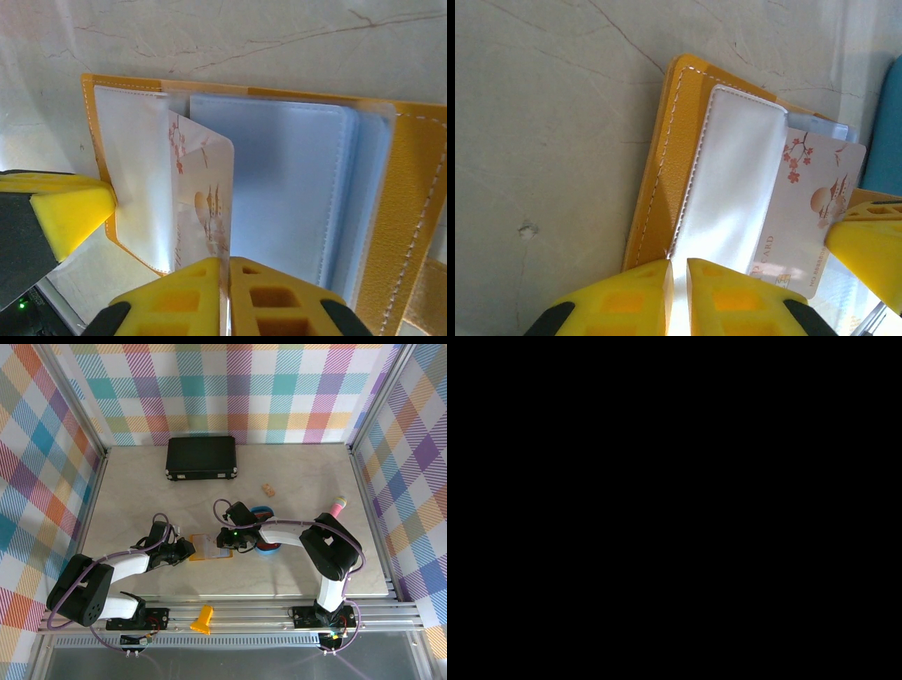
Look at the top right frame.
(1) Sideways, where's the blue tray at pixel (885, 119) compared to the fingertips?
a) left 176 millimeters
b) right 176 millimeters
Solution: b)
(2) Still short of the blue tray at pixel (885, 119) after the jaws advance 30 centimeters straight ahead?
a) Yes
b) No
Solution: b)
